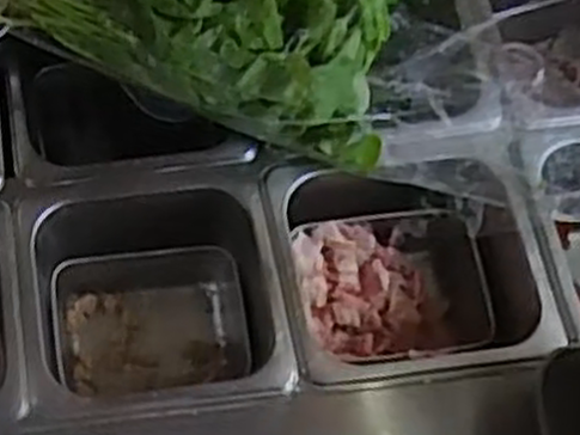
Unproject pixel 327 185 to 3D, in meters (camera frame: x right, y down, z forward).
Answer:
(0.022, -0.022, 0.675)

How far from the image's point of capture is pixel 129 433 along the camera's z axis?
0.585m

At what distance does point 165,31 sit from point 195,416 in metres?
0.248

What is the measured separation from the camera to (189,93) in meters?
0.622

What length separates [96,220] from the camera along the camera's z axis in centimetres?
65.3

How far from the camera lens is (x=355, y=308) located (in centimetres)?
71.2

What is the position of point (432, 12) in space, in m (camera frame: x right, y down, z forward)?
(0.103, -0.157, 0.775)

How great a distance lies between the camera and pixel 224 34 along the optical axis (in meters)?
0.605

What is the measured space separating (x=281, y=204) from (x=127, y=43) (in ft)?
0.506

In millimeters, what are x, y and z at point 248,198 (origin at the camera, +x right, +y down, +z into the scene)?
(-31, -13, 659)

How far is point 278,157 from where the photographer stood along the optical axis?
68.8 cm

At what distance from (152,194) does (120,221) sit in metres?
0.030

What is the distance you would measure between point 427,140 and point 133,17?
22.5 centimetres

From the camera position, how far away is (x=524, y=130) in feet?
2.336

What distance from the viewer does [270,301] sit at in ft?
2.106

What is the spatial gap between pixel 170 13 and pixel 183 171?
117 millimetres

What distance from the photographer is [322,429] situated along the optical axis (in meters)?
0.612

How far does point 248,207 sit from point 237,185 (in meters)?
0.020
